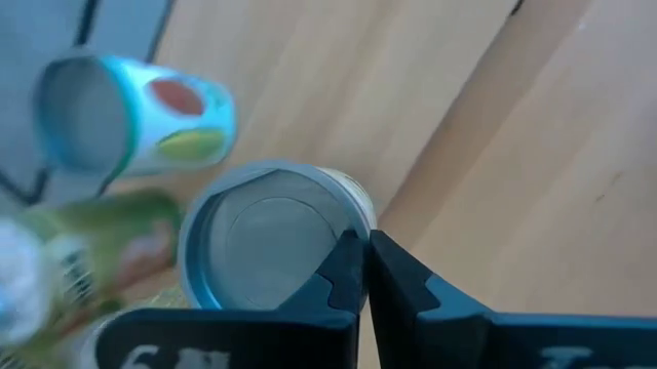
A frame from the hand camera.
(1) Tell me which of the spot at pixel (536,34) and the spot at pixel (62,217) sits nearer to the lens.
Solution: the spot at pixel (62,217)
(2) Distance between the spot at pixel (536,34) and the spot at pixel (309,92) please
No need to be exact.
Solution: roughly 147 millimetres
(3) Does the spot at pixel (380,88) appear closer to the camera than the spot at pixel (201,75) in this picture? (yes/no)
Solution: yes
